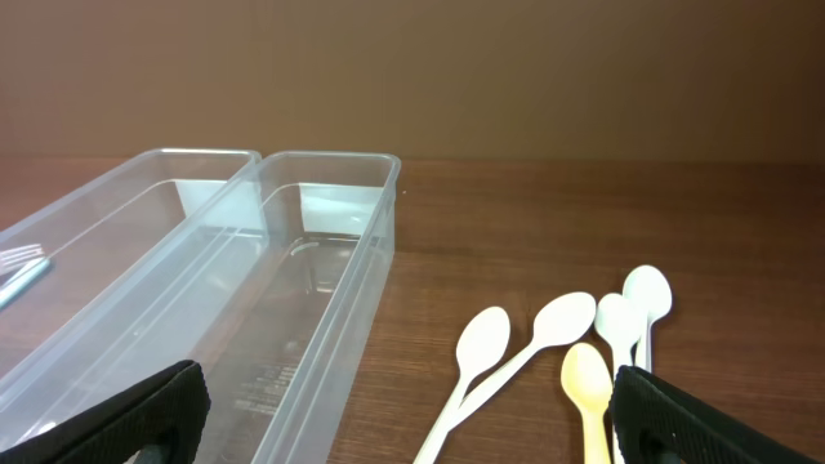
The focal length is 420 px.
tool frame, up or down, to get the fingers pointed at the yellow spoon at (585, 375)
Down.
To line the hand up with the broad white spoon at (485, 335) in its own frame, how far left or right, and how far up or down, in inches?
2.2 inches right / 5.1 inches down.
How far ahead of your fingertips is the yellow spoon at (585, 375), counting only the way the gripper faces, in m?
0.145 metres.
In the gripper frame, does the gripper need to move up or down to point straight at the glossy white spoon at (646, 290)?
Down.
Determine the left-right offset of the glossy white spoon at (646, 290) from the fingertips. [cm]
19.7 centimetres right.
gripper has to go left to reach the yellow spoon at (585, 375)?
No.
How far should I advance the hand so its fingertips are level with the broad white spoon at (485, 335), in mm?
181 millimetres.
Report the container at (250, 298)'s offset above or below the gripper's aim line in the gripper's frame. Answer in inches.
5.4 inches down.
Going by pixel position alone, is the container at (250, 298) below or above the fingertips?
Above.
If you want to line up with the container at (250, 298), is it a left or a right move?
Left.
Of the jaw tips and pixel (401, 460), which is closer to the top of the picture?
The jaw tips.
